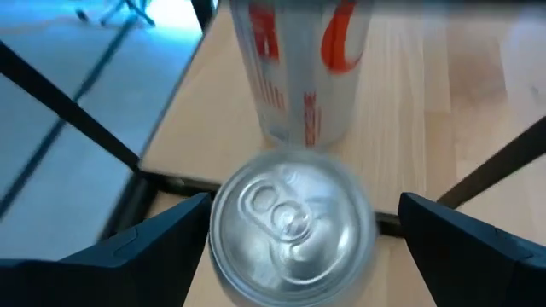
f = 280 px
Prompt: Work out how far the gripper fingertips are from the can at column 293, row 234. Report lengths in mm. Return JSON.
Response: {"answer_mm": 22}

